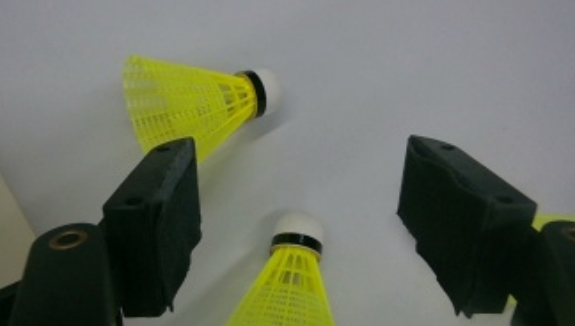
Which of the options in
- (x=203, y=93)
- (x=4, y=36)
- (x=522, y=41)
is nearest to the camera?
(x=203, y=93)

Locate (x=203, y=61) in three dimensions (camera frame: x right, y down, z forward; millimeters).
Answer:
(-51, -61, 233)

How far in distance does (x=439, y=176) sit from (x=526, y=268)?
2.6 centimetres

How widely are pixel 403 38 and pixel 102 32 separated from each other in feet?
0.631

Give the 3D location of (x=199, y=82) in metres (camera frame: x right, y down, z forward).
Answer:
(-0.042, -0.038, 0.184)

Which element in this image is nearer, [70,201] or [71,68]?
[70,201]

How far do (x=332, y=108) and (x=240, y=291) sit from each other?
121 mm

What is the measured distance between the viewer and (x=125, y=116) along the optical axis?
21.4cm

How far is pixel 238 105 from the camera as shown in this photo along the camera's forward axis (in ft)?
0.645

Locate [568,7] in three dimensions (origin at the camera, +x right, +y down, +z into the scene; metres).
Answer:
(0.216, -0.119, 0.306)

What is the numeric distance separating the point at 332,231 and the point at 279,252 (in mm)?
44

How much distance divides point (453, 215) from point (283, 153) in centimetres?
14.7

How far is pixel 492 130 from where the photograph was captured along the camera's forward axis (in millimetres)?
260

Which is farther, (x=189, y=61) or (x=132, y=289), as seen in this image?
(x=189, y=61)

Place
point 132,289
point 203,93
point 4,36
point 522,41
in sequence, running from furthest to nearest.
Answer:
1. point 522,41
2. point 4,36
3. point 203,93
4. point 132,289

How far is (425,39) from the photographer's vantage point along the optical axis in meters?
0.270

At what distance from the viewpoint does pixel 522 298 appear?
2.93 inches

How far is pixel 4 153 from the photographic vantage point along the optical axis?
0.640 feet

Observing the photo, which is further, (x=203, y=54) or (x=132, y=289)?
(x=203, y=54)

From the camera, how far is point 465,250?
81mm

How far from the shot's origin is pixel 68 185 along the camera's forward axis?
0.197 m

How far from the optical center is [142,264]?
7.4 cm

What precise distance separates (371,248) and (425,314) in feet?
0.154
